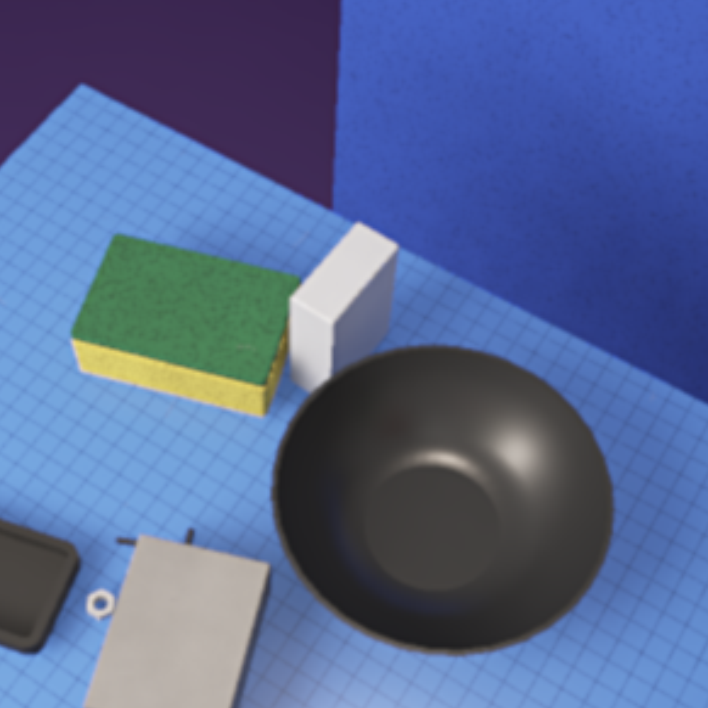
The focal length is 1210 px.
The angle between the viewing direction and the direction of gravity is 31 degrees.
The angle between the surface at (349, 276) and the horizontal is 1 degree.
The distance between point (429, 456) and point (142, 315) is 6.9 inches.
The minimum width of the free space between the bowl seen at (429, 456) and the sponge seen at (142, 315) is 1.1 inches.
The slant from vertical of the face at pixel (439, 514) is 90 degrees.
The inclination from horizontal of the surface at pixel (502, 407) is 53 degrees.
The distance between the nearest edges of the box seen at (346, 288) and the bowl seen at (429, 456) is 0.3 inches.
